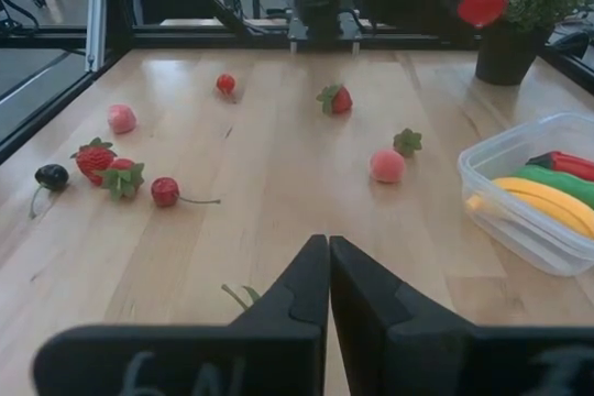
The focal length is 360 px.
For a 0.02 m opening, is the berry located at (336,98) narrow enough?
No

What depth would a depth sensor at the camera report for the small red toy strawberry located at (94,157)? A rough figure will do.
0.33 m

At what distance from the camera does the yellow banana located at (543,197) appear? A rough figure will do.
0.27 m

